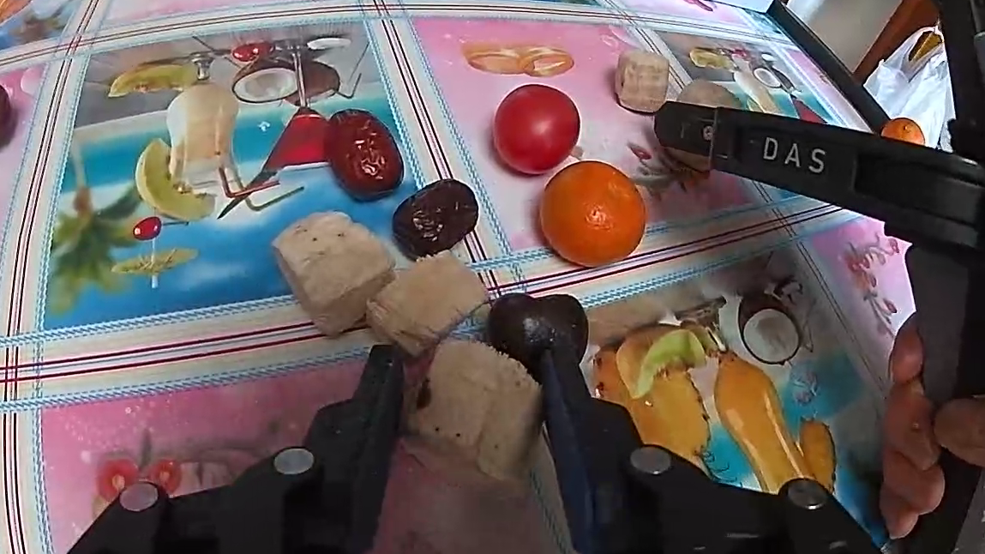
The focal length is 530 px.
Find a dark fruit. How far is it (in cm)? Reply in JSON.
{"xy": [540, 322], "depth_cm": 12.8}
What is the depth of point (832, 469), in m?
0.14
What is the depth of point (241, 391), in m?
0.12
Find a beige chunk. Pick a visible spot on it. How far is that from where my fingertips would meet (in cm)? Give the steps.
Where the fingertips would meet: at (471, 358), depth ≈ 13.1 cm
Beige chunk: at (476, 417), depth ≈ 10.4 cm
Forward = object depth − fingertip depth = 10.4 − 13.1 = -2.7 cm
Right of the fingertips ≈ 0.1 cm
Down from the fingertips ≈ 0.6 cm
Distance = √(forward² + right² + down²) = √((-2.7)² + 0.1² + 0.6²) = 2.8 cm
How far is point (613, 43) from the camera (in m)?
0.26
